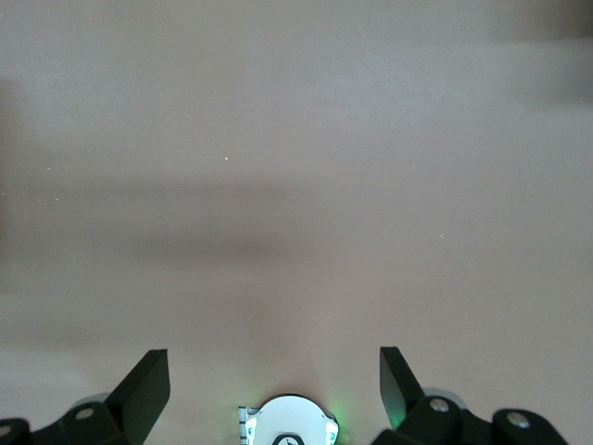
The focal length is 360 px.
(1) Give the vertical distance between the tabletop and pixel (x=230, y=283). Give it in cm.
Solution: 0.0 centimetres
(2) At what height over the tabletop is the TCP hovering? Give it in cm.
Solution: 46.0 centimetres
